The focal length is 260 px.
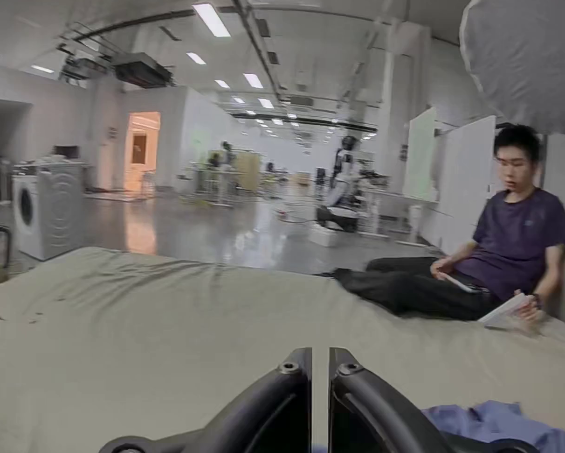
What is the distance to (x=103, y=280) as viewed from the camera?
2.468 ft

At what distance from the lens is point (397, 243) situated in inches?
144.00

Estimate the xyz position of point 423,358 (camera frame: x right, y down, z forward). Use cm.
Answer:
(31.2, 30.3, 49.6)

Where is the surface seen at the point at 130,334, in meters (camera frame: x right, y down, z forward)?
(-0.356, 0.239, 0.518)

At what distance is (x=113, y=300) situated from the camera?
649mm

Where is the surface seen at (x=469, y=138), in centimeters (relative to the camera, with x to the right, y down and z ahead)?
(225.4, -111.6, 260.2)

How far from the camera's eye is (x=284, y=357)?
20.02 inches

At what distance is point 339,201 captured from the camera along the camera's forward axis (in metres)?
4.260

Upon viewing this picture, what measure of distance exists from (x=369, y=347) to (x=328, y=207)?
3.732 m

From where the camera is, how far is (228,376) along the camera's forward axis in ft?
1.445

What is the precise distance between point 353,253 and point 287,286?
7.689 feet

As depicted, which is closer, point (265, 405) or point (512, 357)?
point (265, 405)

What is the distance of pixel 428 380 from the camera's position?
0.422 meters

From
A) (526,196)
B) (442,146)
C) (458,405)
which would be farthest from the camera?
(442,146)

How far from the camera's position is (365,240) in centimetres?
365.4

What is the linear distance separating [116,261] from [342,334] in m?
0.871

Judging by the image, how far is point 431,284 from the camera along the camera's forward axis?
0.712m

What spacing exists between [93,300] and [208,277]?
39.2 centimetres

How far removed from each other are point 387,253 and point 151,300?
2.994 m

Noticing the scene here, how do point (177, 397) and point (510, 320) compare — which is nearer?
point (177, 397)

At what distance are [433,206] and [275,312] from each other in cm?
373.9

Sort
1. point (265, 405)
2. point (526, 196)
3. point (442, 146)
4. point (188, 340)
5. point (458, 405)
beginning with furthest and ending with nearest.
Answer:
point (442, 146) → point (526, 196) → point (188, 340) → point (458, 405) → point (265, 405)

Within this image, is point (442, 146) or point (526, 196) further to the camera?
point (442, 146)
